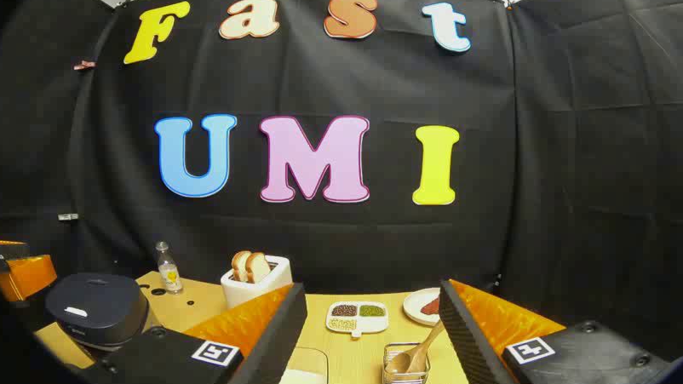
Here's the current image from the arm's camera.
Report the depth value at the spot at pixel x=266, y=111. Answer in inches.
34 inches
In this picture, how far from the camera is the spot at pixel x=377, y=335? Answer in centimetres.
59 centimetres
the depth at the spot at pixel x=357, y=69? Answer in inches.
35 inches
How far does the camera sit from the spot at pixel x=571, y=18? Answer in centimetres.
56 centimetres
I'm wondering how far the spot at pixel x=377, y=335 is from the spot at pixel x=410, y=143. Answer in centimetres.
69 centimetres
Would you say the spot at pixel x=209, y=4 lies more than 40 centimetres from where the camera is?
yes
